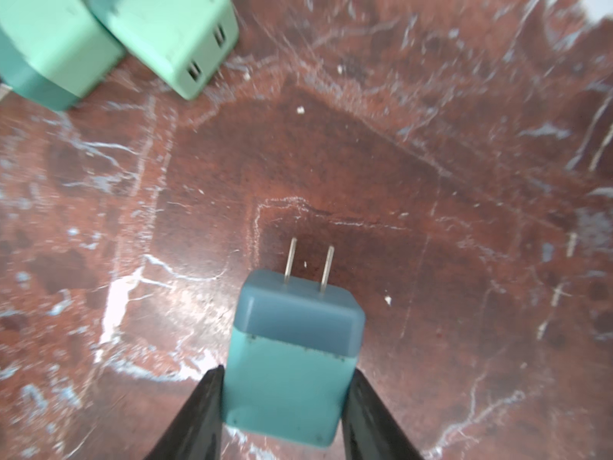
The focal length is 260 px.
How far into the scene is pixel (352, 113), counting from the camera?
12.9 centimeters
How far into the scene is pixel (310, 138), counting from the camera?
12.9 centimeters
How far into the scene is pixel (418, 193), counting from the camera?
13.3 centimeters
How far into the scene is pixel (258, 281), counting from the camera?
8.4 centimeters
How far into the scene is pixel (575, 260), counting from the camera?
13.8 centimeters
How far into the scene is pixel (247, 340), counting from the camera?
7.8 centimeters
